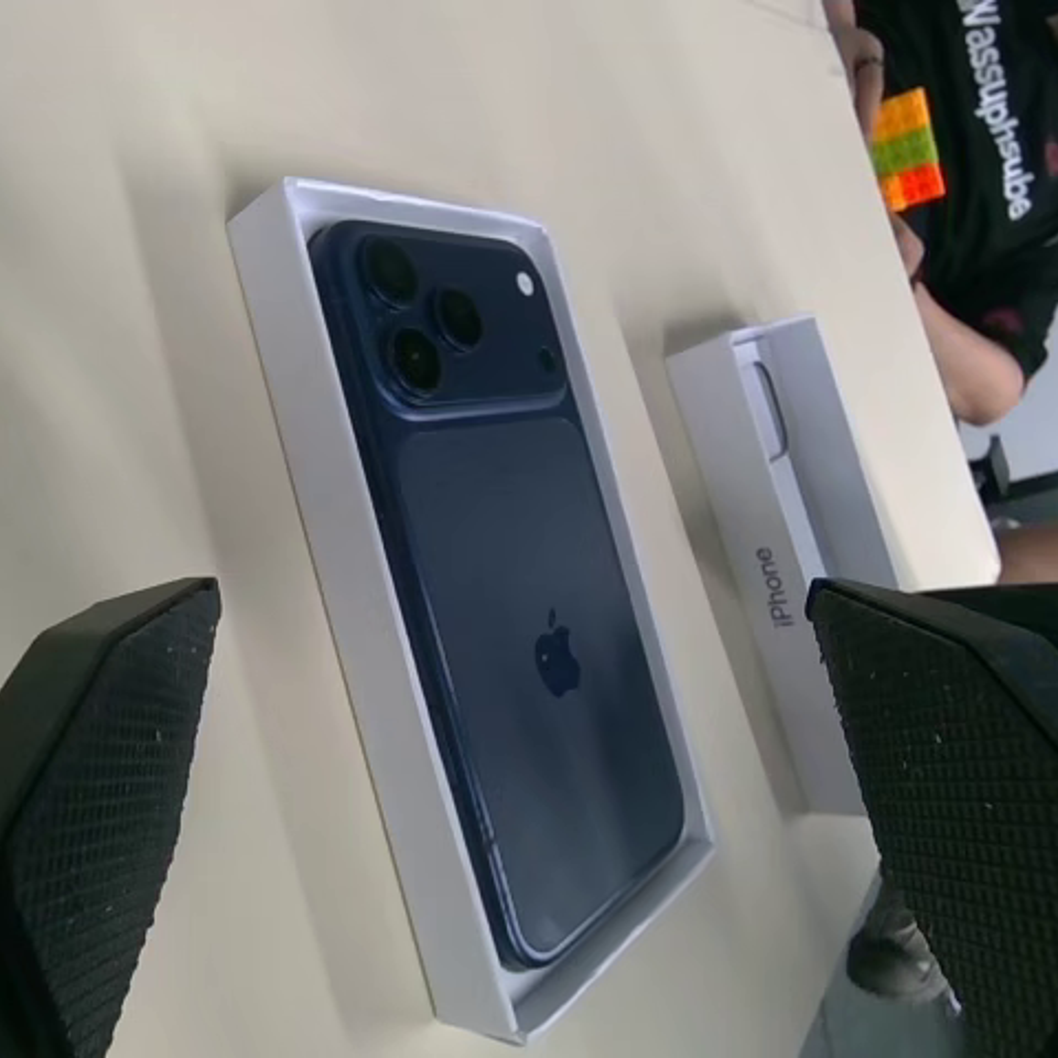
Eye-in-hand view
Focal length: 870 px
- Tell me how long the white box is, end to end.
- 172 millimetres
